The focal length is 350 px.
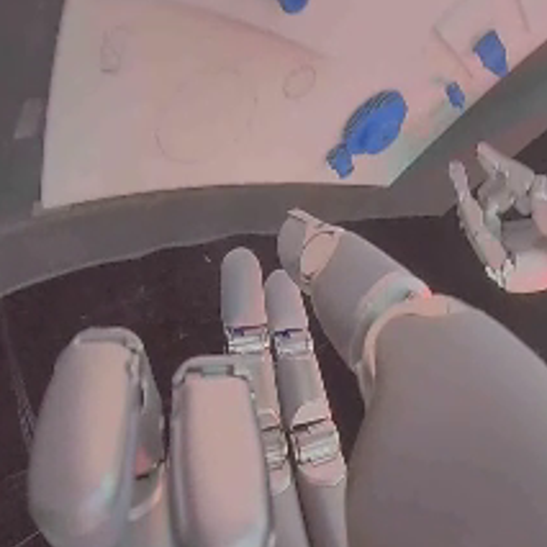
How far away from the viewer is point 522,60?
1.022 feet

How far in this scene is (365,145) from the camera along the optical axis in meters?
0.291

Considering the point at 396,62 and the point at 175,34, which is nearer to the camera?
the point at 175,34

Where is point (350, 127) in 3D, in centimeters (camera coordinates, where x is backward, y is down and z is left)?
(-28.3, -10.0, -6.0)

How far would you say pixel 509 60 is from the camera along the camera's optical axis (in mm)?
303

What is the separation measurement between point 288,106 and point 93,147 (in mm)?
126

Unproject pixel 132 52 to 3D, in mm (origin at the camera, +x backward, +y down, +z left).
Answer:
(-157, -85, 71)

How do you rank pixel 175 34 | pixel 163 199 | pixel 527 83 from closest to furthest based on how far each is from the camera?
pixel 175 34
pixel 163 199
pixel 527 83

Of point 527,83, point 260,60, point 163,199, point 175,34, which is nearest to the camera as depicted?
point 175,34

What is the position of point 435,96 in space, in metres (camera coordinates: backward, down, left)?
(-0.312, -0.149, -0.151)

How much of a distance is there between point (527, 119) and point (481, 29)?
34.9 cm

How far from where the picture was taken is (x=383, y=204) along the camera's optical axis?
1.585ft

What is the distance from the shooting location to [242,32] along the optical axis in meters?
0.181

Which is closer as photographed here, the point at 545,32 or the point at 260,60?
the point at 260,60

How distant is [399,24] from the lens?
0.219 meters

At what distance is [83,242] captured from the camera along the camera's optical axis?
22.9 centimetres

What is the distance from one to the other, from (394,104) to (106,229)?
9.01 inches

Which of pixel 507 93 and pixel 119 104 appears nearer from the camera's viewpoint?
pixel 119 104

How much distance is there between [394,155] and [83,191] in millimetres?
310

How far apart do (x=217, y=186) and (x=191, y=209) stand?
2.4 cm

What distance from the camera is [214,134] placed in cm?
22.7

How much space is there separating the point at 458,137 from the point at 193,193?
14.00 inches

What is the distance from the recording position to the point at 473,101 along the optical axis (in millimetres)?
351
